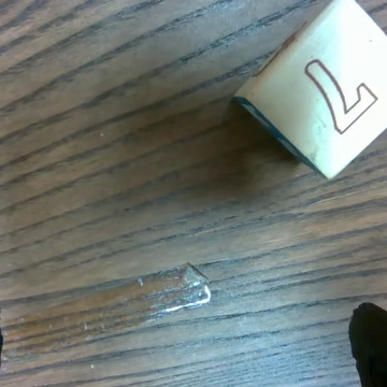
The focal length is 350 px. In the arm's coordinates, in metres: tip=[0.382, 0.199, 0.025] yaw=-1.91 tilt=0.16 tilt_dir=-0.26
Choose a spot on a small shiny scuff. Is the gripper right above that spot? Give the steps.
Small shiny scuff: at (178, 292)
Spot straight below the gripper: (185, 267)
Offset right in the image ≈ -0.003 m
Offset up in the image ≈ -0.010 m
Image right, in the arm's axes = (cos(yaw), sin(yaw)) = (cos(-1.91), sin(-1.91)) = (-0.333, -0.943)
Image up, in the arm's axes = (-sin(yaw), cos(yaw)) = (0.943, -0.333)
Move = offset right × image right + offset up × image up = -0.003 × (-0.333, -0.943) + (-0.010) × (0.943, -0.333) = (-0.008, 0.006) m
New position = tip + move = (0.382, 0.199) + (-0.008, 0.006) = (0.374, 0.205) m
Length of the move = √((-0.008)² + 0.006²) = 0.010 m
Lined up (within 0.02 m)? 0.010 < 0.02, so yes
